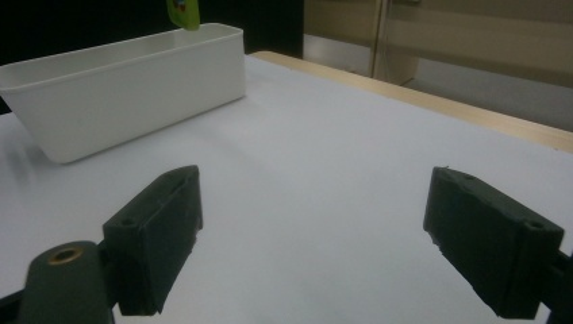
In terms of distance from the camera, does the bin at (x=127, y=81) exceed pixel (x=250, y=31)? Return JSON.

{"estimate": false}

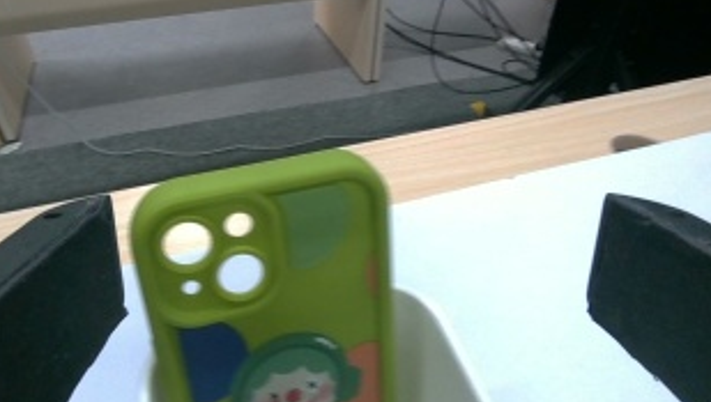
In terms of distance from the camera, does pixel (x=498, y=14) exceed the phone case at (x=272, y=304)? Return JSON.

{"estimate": true}

